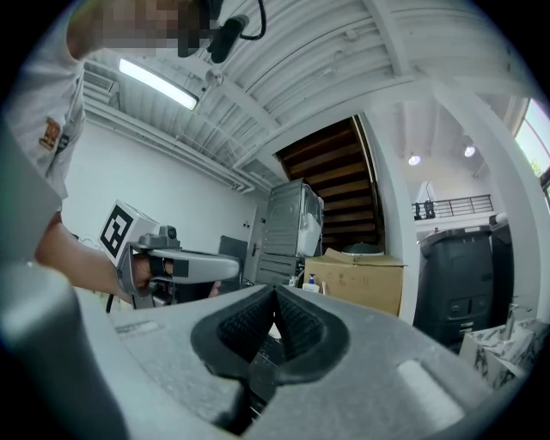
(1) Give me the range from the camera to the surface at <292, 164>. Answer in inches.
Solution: 89.5 in.
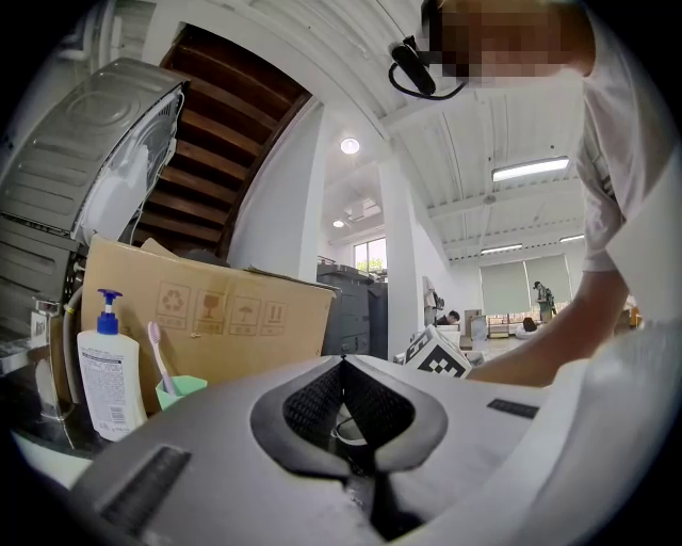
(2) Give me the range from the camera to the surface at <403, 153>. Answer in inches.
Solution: 67.6 in.
